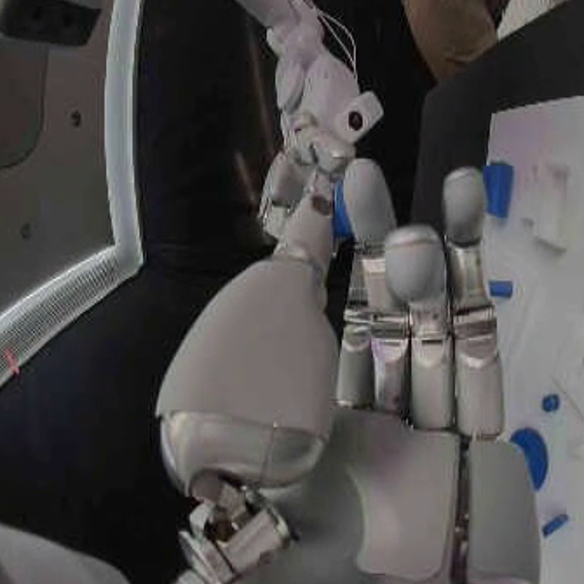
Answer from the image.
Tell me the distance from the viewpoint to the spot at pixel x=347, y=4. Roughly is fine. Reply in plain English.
It's roughly 733 mm from the lens.
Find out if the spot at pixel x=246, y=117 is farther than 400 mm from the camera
Yes
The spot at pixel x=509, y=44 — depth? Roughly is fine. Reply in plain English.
About 162 mm from the camera.
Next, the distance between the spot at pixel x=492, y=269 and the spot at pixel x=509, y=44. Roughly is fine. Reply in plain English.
Approximately 269 mm.
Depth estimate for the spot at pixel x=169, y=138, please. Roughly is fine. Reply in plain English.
The depth is 1091 mm.
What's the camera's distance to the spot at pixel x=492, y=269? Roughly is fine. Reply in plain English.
It's 234 mm away.
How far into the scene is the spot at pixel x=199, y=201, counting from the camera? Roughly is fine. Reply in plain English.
I'd estimate 1171 mm.
